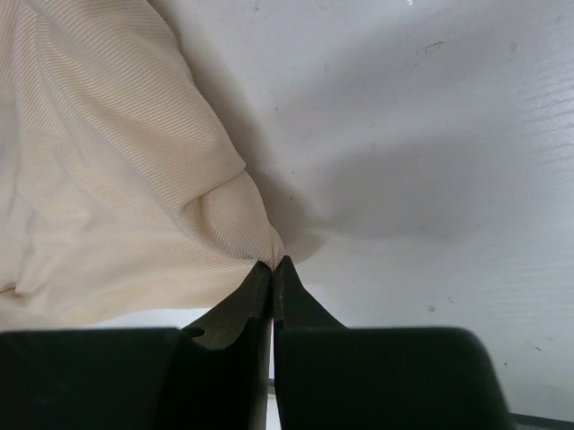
Q1. Does the cloth at (117,179) sit beyond the 7 cm mark from the camera?
A1. yes

Q2. Checking: how far is pixel (238,16) from my camera right now, in centimeters? Leave out the unit.
A2. 12.2

Q3. If I'm looking through this camera, how far away is pixel (252,118), in centimeters? Leave out the unit.
A3. 14.3

Q4. Distance from pixel (129,28) to the cloth at (117,179), in centimeters? Leave out the unit.
A4. 7.3

Q5. depth from camera for pixel (79,229)
(Unit: centimeters) Leave out the unit.
A5. 23.0

